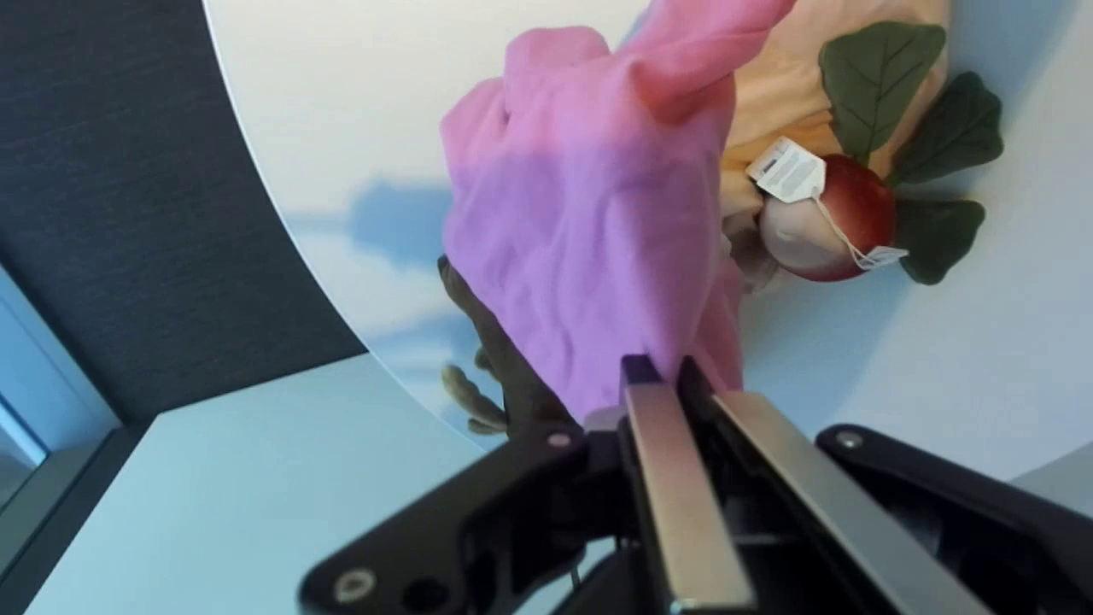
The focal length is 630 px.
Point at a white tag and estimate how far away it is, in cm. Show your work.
Position in the image: (787, 172)
Endpoints: (774, 196), (804, 148)
Apparent span = sqrt((804 - 774)**2 + (196 - 148)**2) = 57 px
Actual span ~ 3.5 cm
Distance = focal length * actual span / apparent span = 630 * 3.5 / 57 = 38.7 cm
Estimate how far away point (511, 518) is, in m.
0.099
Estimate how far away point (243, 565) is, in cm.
104.3
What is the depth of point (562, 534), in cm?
11.9
